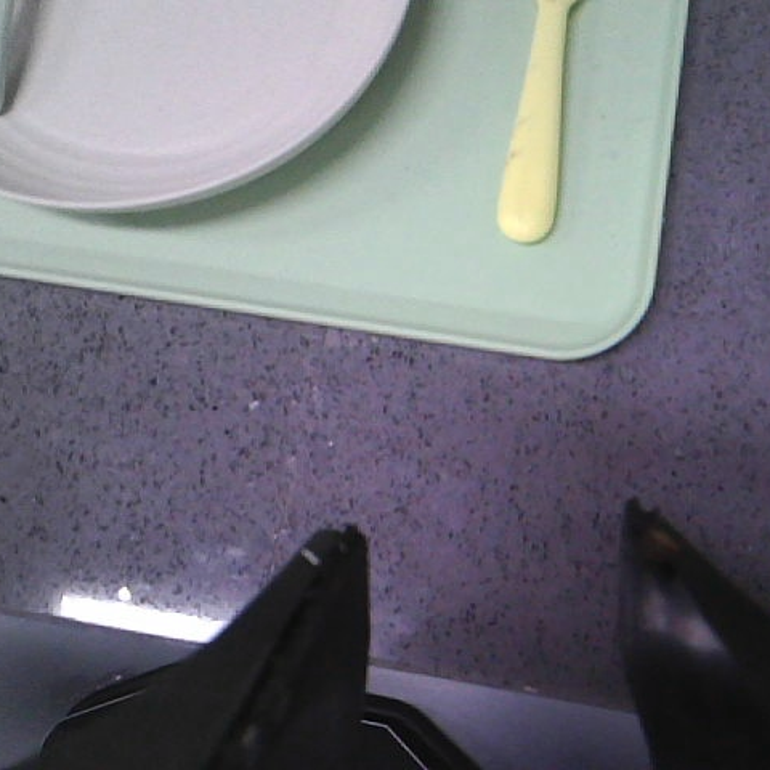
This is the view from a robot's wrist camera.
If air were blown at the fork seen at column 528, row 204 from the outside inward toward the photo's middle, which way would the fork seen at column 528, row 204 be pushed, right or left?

left

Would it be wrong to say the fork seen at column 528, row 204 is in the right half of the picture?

no

